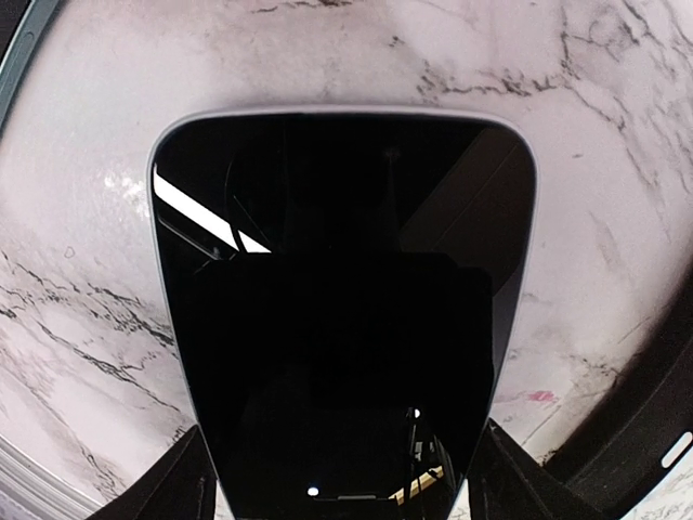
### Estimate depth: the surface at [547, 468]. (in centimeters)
10.2

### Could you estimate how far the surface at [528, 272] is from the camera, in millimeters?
78

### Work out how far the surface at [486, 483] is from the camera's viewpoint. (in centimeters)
7.9

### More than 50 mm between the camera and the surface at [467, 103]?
yes

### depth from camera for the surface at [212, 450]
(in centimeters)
8.7

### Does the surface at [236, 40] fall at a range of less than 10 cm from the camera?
yes

